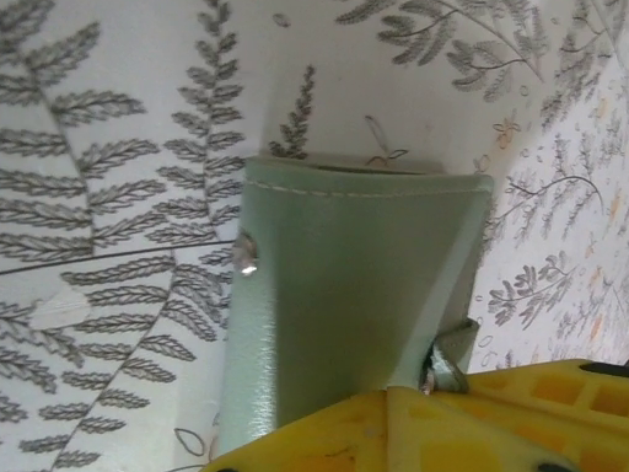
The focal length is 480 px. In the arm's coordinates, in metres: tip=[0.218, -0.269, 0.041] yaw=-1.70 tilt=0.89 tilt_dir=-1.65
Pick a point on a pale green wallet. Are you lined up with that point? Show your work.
Pale green wallet: at (359, 271)
Where the gripper would land, going straight down: (354, 394)
Gap right in the image ~ 0.004 m
Gap up in the image ~ 0.027 m
Image right, in the arm's axes = (cos(yaw), sin(yaw)) = (cos(-1.70), sin(-1.70)) = (-0.129, -0.992)
Image up, in the arm's axes = (-sin(yaw), cos(yaw)) = (0.992, -0.129)
Move = gap right * image right + gap up * image up = 0.004 * (-0.129, -0.992) + 0.027 * (0.992, -0.129) = (0.026, -0.007) m
Target = tip + move = (0.218, -0.269) + (0.026, -0.007) = (0.244, -0.276) m
Distance to move = sqrt(0.026**2 + (-0.007)**2) = 0.027 m
Lined up (within 0.02 m)? 0.027 >= 0.02, so no
